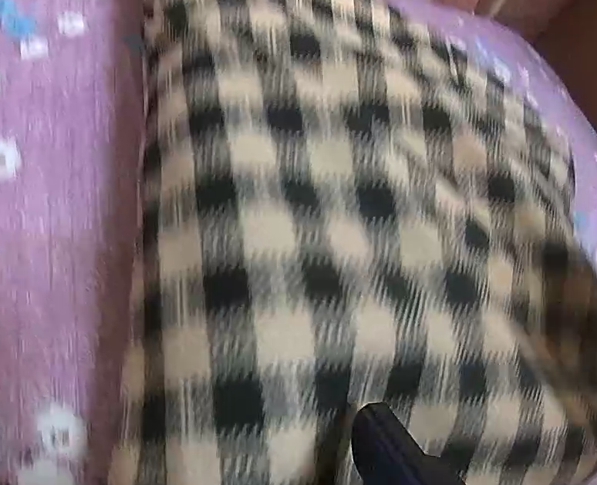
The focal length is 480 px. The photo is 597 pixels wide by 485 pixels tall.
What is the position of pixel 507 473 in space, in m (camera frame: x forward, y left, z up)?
(0.142, -0.079, -0.077)

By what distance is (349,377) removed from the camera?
115 mm

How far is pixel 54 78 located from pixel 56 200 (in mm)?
78

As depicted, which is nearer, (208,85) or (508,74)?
(208,85)

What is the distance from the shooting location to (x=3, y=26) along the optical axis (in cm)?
21.4

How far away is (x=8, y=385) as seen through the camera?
0.433ft

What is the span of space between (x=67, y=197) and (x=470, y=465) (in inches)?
7.23

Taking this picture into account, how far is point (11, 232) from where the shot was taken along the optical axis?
0.159 metres

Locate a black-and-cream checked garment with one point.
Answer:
(341, 223)

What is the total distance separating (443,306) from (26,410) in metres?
0.140

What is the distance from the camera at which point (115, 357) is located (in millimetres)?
155

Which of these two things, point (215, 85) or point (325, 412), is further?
point (215, 85)

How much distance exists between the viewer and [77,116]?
0.661ft

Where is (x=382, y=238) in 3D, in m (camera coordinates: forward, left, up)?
(0.142, -0.026, 0.001)

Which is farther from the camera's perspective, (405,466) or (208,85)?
(208,85)

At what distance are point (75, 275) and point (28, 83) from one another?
11.2 centimetres

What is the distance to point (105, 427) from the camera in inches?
5.56

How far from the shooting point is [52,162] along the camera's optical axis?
0.601ft
